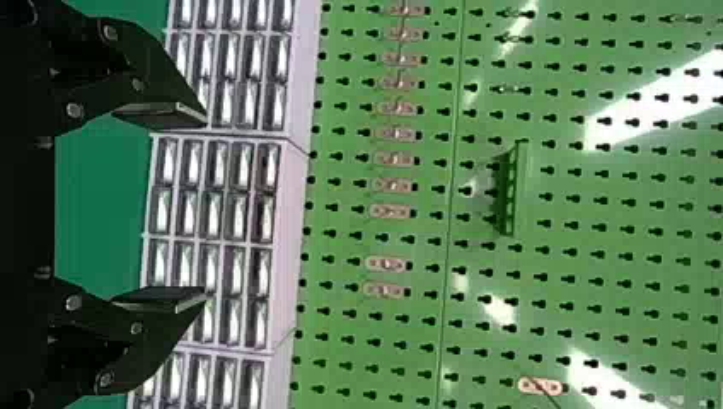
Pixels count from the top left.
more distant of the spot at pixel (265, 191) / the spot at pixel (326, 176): The spot at pixel (326, 176)
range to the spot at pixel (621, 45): 68.9 cm
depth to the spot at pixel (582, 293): 67.5 cm
